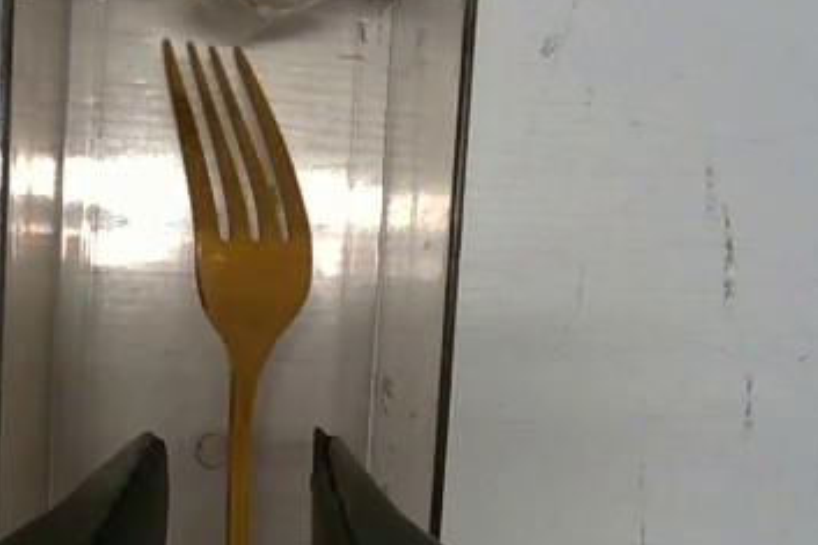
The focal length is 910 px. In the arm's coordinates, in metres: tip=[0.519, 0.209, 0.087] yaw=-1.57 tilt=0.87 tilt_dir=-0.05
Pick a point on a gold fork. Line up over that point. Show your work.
Gold fork: at (253, 267)
Going straight down, the gripper lands at: (234, 431)
Gap right in the image ≈ 0.004 m
Gap up in the image ≈ 0.035 m
Image right, in the arm's axes = (cos(yaw), sin(yaw)) = (cos(-1.57), sin(-1.57)) = (0.001, -1.000)
Image up, in the arm's axes = (-sin(yaw), cos(yaw)) = (1.000, 0.001)
Move = gap right · image right + gap up · image up = 0.004 · (0.001, -1.000) + 0.035 · (1.000, 0.001) = (0.035, -0.004) m
Goal = tip + move = (0.519, 0.209) + (0.035, -0.004) = (0.554, 0.205) m
Length of the move = √(0.035² + (-0.004)²) = 0.035 m
Lined up already (within 0.02 m)? 0.035 ≥ 0.02, so no
